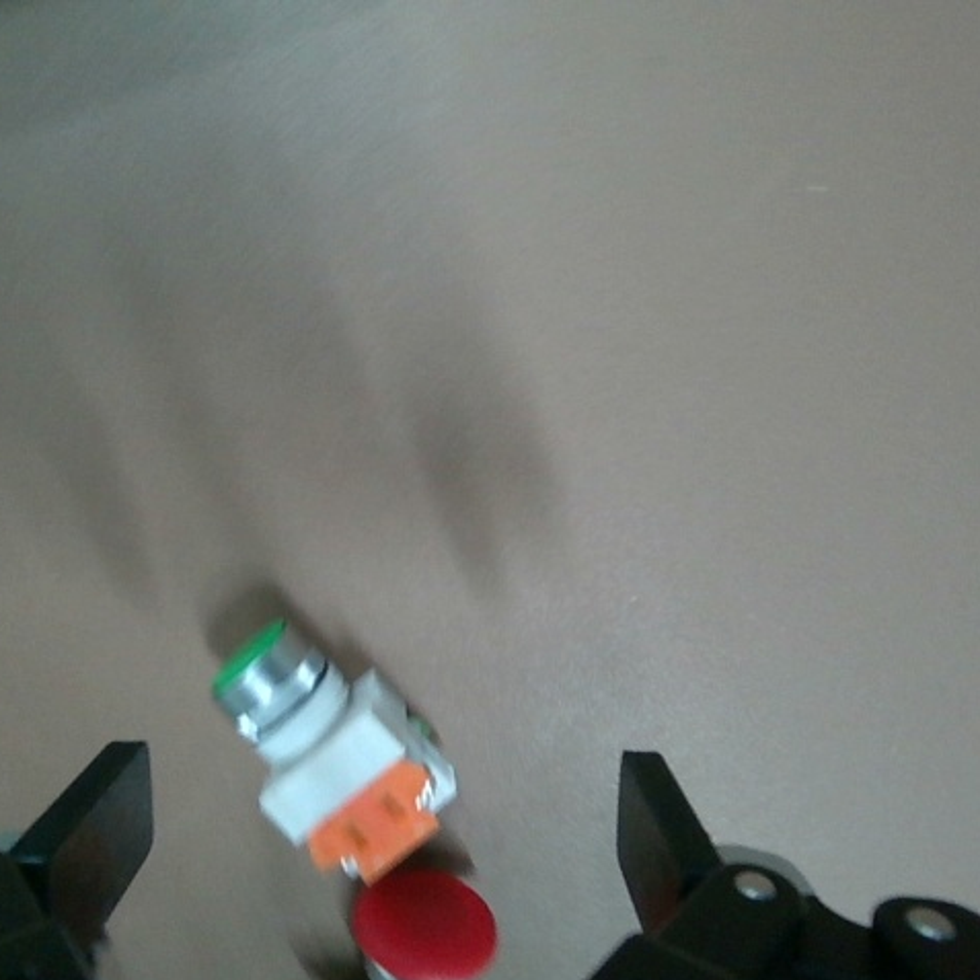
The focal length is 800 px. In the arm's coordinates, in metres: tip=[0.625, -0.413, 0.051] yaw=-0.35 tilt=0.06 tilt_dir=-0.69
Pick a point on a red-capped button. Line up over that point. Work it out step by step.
Red-capped button: pixel (424, 927)
Going straight down, the gripper lands at: (387, 750)
Error right in the image ≈ 0.007 m
Error up in the image ≈ -0.053 m
Image right, in the arm's axes = (cos(yaw), sin(yaw)) = (cos(-0.35), sin(-0.35)) = (0.939, -0.343)
Image up, in the arm's axes = (-sin(yaw), cos(yaw)) = (0.343, 0.939)
Move = error right × image right + error up × image up = 0.007 × (0.939, -0.343) + (-0.053) × (0.343, 0.939) = (-0.012, -0.052) m
Target = tip + move = (0.625, -0.413) + (-0.012, -0.052) = (0.613, -0.465) m
Length of the move = √((-0.012)² + (-0.052)²) = 0.053 m
Lined up to begin with (within 0.02 m)? 0.053 ≥ 0.02, so no
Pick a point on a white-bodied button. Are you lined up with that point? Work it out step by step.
White-bodied button: pixel (331, 746)
Going straight down, the gripper lands at: (387, 750)
Error right in the image ≈ -0.013 m
Error up in the image ≈ 0.001 m
Image right, in the arm's axes = (cos(yaw), sin(yaw)) = (cos(-0.35), sin(-0.35)) = (0.939, -0.343)
Image up, in the arm's axes = (-sin(yaw), cos(yaw)) = (0.343, 0.939)
Move = error right × image right + error up × image up = -0.013 × (0.939, -0.343) + 0.001 × (0.343, 0.939) = (-0.012, 0.005) m
Target = tip + move = (0.625, -0.413) + (-0.012, 0.005) = (0.613, -0.408) m
Length of the move = √((-0.012)² + 0.005²) = 0.013 m
Lined up (within 0.02 m)? 0.013 < 0.02, so yes
